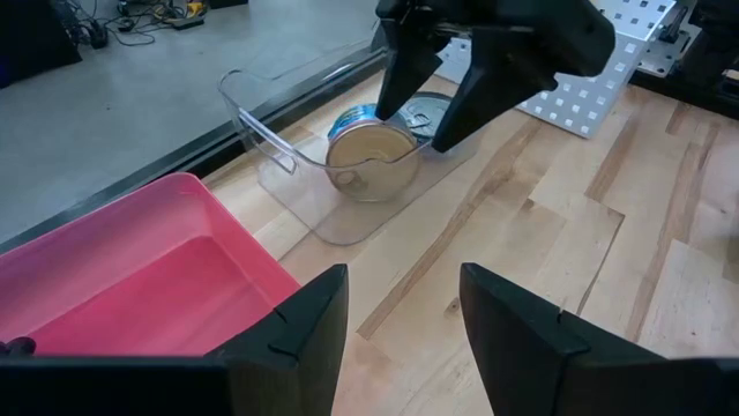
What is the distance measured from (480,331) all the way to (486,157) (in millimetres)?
362

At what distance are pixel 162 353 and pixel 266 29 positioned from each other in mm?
2695

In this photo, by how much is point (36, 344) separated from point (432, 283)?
298mm

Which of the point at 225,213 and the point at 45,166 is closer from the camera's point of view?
the point at 225,213

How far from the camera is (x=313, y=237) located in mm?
343

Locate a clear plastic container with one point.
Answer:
(260,127)

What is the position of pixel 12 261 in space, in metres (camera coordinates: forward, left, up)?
(0.245, 0.239, -0.033)

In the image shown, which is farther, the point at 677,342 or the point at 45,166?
the point at 45,166

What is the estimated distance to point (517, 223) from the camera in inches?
14.30

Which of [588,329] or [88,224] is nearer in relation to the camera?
[588,329]

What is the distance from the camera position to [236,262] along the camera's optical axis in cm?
32.2

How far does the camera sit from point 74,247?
0.272m

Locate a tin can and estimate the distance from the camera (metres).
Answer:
[368,147], 0.333 metres

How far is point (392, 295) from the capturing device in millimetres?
307

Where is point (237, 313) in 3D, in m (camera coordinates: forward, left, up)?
(0.293, 0.107, -0.080)

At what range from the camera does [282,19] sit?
2.654 metres

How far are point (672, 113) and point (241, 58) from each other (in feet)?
7.489

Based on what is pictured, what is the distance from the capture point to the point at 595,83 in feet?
1.347

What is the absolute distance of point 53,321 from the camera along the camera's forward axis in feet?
0.915
